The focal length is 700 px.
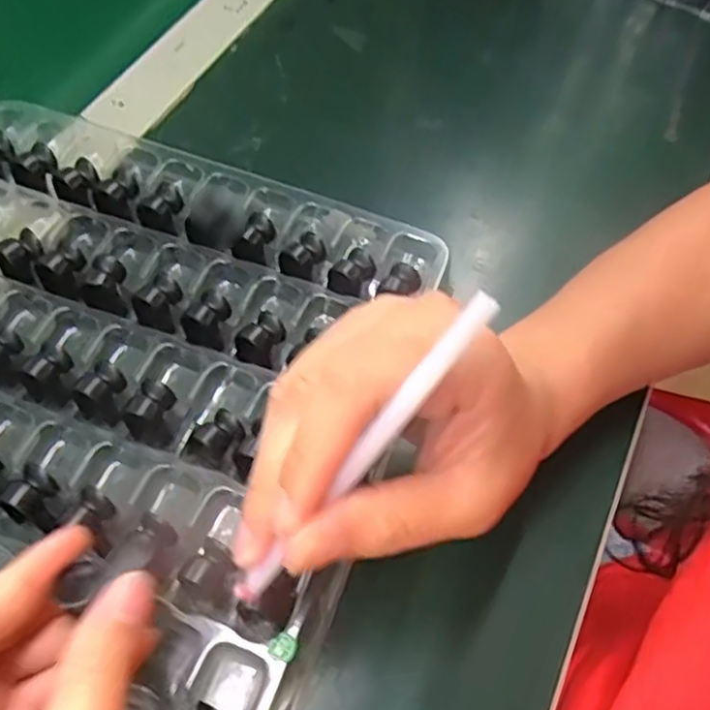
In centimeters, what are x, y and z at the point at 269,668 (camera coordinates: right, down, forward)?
(-2.9, 10.5, 23.4)

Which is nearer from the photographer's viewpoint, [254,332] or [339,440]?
[339,440]

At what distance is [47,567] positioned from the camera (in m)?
0.202

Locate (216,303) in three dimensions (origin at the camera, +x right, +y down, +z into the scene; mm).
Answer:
(-61, -23, 306)

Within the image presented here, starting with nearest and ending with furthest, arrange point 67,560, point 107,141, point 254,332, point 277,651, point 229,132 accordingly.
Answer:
point 67,560, point 277,651, point 254,332, point 107,141, point 229,132

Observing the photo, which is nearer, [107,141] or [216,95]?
[107,141]

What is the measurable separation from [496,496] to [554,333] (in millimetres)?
92

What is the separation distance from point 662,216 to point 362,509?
0.220m

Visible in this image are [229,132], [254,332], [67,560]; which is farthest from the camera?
[229,132]

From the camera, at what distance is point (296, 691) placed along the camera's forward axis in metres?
0.254

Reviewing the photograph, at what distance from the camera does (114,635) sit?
0.195 meters

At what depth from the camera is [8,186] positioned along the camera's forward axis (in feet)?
1.131

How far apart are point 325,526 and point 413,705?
0.114 meters

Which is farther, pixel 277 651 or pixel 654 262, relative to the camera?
pixel 654 262

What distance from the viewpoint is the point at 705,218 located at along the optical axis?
1.045 feet

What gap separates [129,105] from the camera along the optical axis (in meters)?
0.414

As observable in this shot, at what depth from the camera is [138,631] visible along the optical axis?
19.8 centimetres

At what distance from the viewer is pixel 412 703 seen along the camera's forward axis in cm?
25.6

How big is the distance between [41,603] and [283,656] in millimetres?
81

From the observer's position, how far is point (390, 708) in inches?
10.01

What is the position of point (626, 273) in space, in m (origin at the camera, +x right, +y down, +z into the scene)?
(0.120, -0.036, 0.308)

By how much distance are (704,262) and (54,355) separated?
286 millimetres

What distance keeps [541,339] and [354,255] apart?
0.098 m
